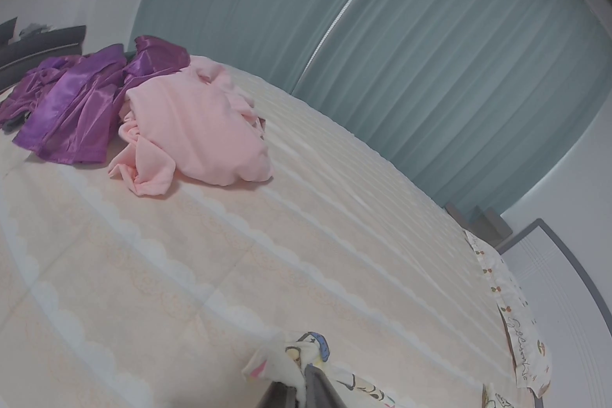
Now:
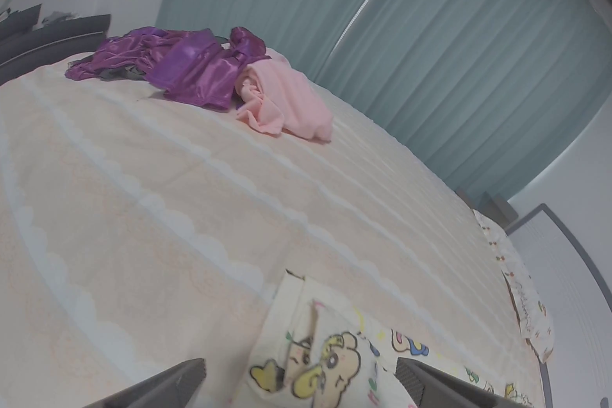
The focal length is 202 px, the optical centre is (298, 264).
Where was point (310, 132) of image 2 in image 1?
[226, 177]
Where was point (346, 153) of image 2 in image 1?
[292, 196]
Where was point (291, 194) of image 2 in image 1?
[139, 338]
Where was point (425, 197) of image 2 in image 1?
[410, 237]
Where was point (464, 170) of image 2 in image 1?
[454, 185]
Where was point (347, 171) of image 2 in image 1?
[282, 235]
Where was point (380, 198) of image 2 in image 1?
[332, 277]
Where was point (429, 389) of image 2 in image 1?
on the gripper
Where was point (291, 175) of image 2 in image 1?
[153, 287]
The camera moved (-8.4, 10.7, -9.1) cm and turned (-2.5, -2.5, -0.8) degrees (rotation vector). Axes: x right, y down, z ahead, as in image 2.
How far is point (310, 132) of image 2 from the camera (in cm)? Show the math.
Match in image 1: (226, 177)
Lens distortion: too large to triangulate
Depth ≈ 28.2 cm
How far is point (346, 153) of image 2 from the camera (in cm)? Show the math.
Match in image 1: (292, 196)
Lens distortion: too large to triangulate
Depth ≈ 34.6 cm
